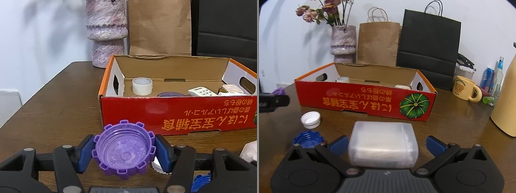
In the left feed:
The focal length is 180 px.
The physical width of the purple notched cap at (124, 150) comes out to 4.6 centimeters.
From the camera's viewpoint, the closer of the black paper bag at (230, 16) and the purple notched cap at (124, 150) is the purple notched cap.
Comparing how far the red cardboard box at (190, 116) and the white tape roll at (141, 86) are from the camera, the farther is the white tape roll.
The direct distance between the white tape roll at (141, 86) and the red cardboard box at (190, 116) works out to 15.1 centimeters.
